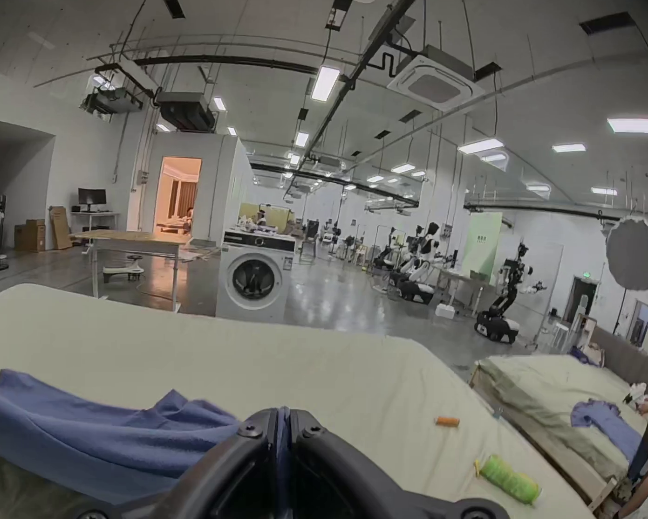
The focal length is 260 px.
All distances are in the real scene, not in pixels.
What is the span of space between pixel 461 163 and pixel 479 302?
4087mm

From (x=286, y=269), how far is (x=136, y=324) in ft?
4.730

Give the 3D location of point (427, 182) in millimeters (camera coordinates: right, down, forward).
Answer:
(2940, -2213, 7042)

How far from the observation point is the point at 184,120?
16.800ft

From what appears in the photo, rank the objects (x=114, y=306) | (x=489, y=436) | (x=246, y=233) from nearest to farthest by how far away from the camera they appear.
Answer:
(x=489, y=436) < (x=114, y=306) < (x=246, y=233)

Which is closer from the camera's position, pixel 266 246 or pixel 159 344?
pixel 159 344

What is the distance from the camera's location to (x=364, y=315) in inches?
134.57

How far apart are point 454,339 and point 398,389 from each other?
2921 mm

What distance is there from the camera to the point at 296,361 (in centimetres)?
75.0

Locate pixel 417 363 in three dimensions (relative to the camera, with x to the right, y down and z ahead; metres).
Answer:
(0.361, 0.377, 0.906)

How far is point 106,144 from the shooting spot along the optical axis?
4623 millimetres

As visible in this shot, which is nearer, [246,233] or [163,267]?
[246,233]

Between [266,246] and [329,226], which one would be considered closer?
[266,246]

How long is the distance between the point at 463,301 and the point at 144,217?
8244mm

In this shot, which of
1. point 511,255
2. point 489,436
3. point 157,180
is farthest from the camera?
point 157,180

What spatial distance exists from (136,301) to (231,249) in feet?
4.160

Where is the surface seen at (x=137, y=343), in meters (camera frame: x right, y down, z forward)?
(-0.544, 0.232, 0.613)

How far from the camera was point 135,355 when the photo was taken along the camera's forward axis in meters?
0.557

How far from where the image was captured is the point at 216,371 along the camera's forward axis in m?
0.601

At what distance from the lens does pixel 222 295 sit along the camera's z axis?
6.706 ft

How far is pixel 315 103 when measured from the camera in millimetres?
7893

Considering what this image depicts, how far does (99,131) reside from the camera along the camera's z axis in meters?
4.277

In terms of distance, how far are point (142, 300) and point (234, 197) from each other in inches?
206.08
